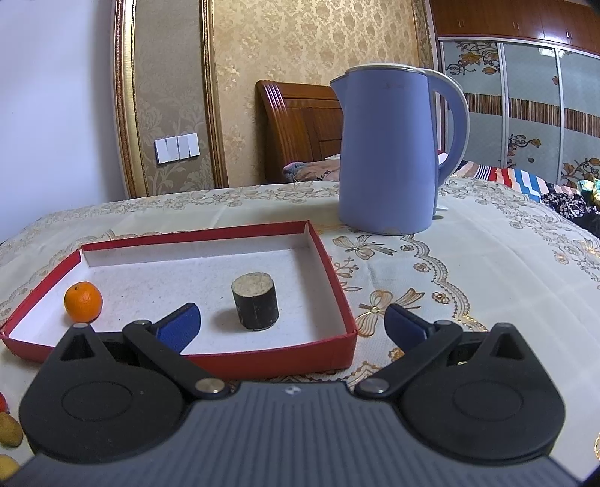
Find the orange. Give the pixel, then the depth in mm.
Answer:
(83, 302), 206 mm

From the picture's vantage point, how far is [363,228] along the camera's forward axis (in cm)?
37.9

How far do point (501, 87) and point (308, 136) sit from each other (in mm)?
2765

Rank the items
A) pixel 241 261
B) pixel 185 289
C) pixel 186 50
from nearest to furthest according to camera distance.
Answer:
pixel 185 289 → pixel 241 261 → pixel 186 50

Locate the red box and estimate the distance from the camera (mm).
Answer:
[270,362], 156 mm

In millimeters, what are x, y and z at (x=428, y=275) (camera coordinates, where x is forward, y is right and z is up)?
(263, 140, -38)

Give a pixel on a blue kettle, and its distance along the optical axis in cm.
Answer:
(398,150), 33.1 cm

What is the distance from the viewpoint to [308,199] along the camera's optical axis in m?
0.518

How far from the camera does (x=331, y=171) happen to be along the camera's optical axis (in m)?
1.090

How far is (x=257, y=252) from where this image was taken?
0.329 metres

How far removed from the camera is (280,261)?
30.8 cm

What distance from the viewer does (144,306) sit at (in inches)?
9.62

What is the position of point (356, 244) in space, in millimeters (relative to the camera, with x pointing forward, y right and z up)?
(338, 78, -8)

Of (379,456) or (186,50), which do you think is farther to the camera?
(186,50)

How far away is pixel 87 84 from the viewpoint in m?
0.698

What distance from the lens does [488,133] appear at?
2.547 meters

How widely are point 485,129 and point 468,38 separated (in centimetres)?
116.5

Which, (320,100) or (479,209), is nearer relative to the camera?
(479,209)

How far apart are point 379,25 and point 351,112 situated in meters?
2.046

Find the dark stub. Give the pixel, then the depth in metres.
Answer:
[256, 302], 0.200 metres

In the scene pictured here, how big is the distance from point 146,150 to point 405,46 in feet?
7.727
